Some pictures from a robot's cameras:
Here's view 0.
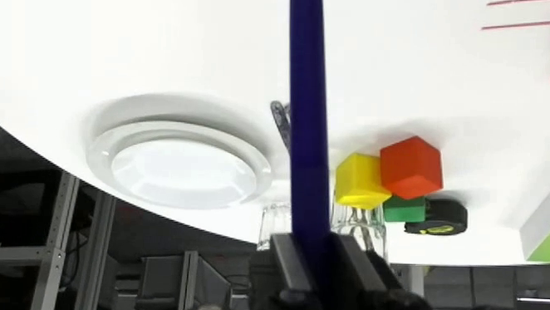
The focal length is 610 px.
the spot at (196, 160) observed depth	0.709 metres
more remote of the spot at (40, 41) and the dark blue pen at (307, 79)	the spot at (40, 41)
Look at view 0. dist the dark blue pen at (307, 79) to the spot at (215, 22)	0.377 metres
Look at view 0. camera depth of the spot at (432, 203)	0.856 metres
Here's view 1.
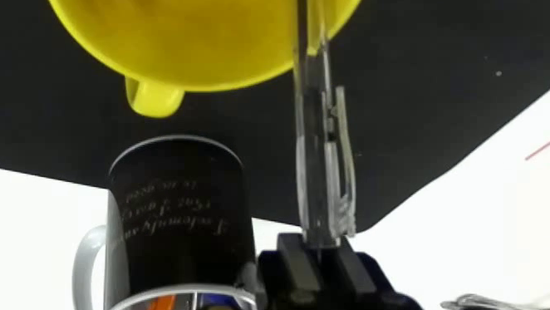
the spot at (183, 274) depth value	0.283 metres
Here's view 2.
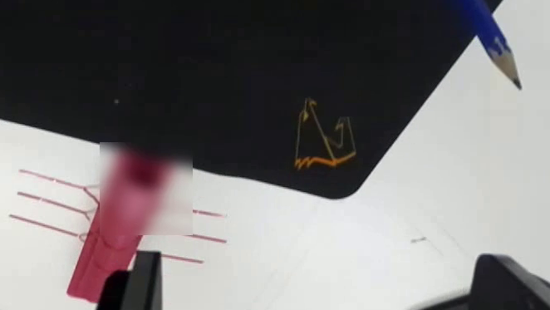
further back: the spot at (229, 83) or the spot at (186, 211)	the spot at (186, 211)
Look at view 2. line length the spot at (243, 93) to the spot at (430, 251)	0.233 metres
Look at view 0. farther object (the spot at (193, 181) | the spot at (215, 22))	the spot at (193, 181)
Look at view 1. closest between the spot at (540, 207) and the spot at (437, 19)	the spot at (437, 19)
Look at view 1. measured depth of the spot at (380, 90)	0.340 metres
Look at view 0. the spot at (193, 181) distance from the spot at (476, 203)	0.390 metres
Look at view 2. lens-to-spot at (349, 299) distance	0.566 metres
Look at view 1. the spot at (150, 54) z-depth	0.172 metres
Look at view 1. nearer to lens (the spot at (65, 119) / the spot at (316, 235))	the spot at (316, 235)
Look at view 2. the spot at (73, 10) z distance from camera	0.351 metres
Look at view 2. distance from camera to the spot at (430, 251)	0.527 metres
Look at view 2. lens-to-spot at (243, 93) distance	0.400 metres
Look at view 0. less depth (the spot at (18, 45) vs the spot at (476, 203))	the spot at (18, 45)
